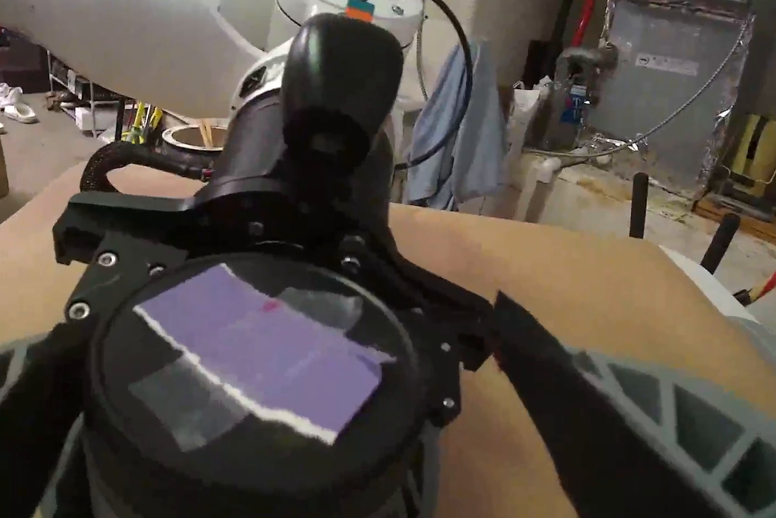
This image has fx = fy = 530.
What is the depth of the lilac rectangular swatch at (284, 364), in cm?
11.1
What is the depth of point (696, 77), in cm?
117.7
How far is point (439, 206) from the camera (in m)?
1.23
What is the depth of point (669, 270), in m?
0.36
